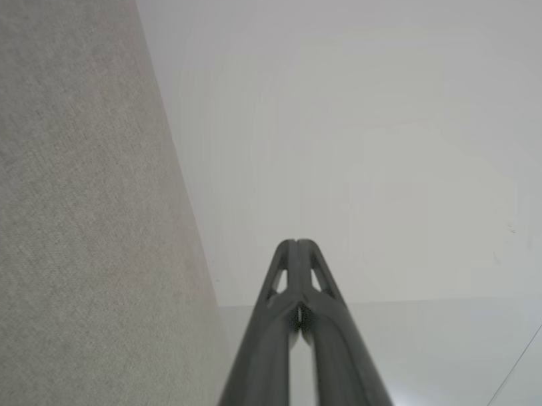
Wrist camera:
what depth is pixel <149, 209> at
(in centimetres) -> 31.8 centimetres
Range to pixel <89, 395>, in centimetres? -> 21.9 centimetres
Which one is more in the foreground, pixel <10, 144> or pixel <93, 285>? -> Pixel <10, 144>
